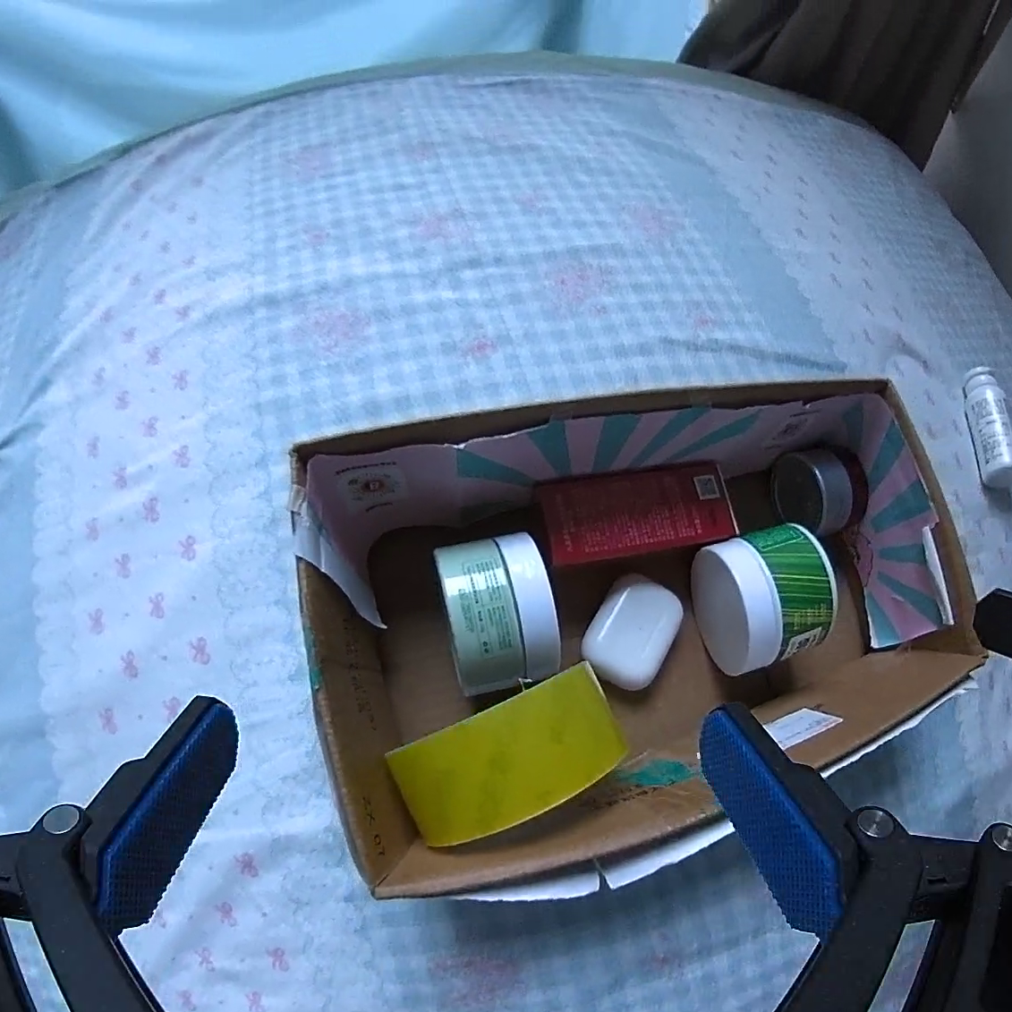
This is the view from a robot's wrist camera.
the red carton at (635, 525) depth from viewpoint: 25.7 centimeters
measured distance the white case at (632, 630) to the red-and-silver jar at (820, 490): 13.1 centimeters
nearer the camera, the checked bedspread at (114, 449) or the pale green jar at (497, 612): the pale green jar
width of the red carton at (635, 525) in scene: 4.2 centimeters
the yellow tape roll at (506, 772) → the cardboard box at (347, 751) length: 5.5 centimeters
